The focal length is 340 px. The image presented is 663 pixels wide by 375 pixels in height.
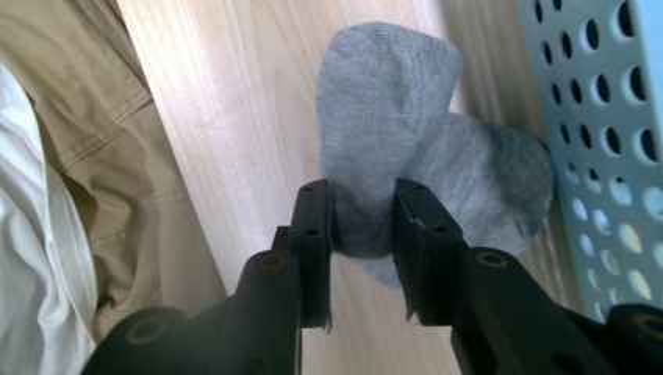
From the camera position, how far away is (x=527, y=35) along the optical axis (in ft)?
0.443

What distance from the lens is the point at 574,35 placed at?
9.9 cm

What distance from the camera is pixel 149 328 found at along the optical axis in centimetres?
5.6

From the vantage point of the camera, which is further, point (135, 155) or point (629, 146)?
point (135, 155)

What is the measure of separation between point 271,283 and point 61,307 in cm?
27.4

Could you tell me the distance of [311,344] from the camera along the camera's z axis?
0.193 m

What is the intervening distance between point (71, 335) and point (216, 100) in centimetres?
22.8

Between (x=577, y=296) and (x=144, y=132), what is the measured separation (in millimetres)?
284

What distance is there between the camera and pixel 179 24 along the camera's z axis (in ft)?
0.561

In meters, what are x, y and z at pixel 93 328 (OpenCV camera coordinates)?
(-0.190, 0.113, 0.269)

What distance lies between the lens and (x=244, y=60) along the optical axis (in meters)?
0.168

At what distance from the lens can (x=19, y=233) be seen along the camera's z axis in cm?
23.1

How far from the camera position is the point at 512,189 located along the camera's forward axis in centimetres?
13.5

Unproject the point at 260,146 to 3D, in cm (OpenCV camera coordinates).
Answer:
(-3.6, -2.1, 17.5)

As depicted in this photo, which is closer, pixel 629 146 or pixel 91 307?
pixel 629 146

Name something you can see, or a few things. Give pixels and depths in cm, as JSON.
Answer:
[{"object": "blue basket", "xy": [601, 117], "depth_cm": 9.7}, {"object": "grey sock", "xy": [407, 100], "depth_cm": 9.4}]

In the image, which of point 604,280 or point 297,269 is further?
point 604,280

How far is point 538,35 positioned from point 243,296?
13.4 centimetres
